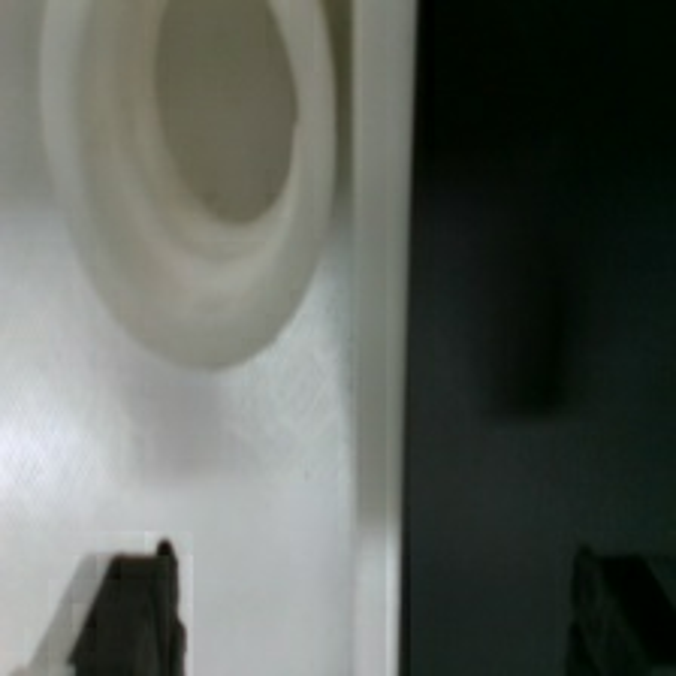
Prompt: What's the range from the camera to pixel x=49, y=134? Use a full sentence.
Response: Looking through the camera, pixel x=49, y=134 is about 3.2 inches away.

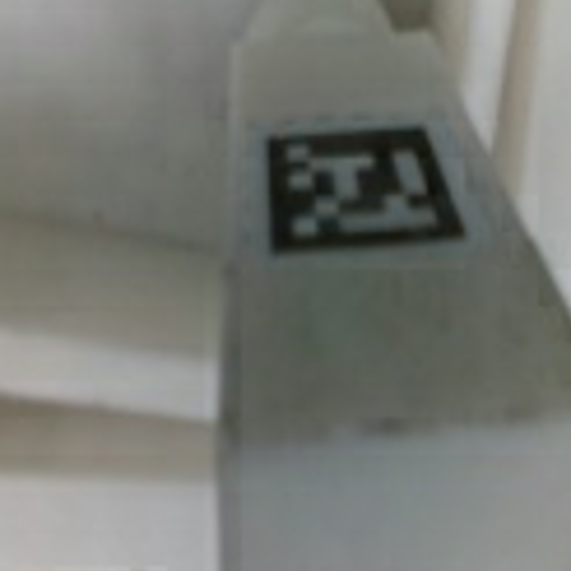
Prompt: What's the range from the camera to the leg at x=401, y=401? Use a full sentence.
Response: Looking through the camera, the leg at x=401, y=401 is about 2.2 inches away.

